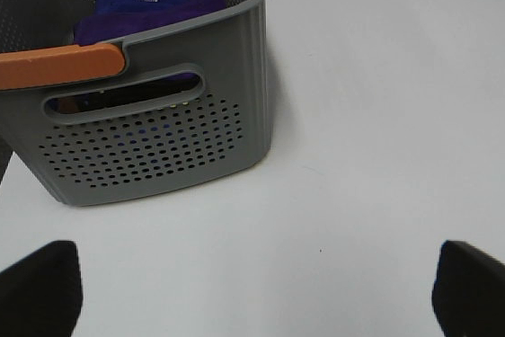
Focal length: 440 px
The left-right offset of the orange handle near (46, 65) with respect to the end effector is 13.5 cm to the left.
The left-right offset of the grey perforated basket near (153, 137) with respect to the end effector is 8.6 cm to the left.
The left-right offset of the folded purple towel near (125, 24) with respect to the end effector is 14.6 cm to the left.
